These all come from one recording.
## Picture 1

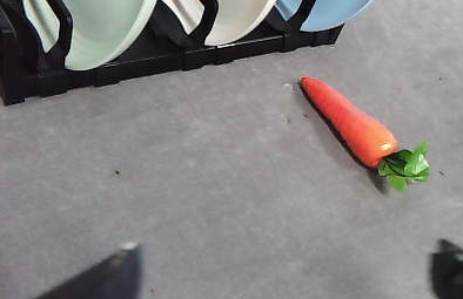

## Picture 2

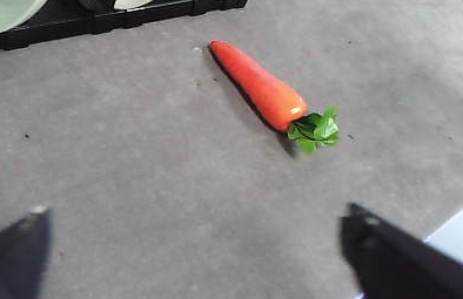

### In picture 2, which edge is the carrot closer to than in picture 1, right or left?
Left.

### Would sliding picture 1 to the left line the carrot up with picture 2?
Yes.

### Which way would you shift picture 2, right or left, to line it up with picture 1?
Right.

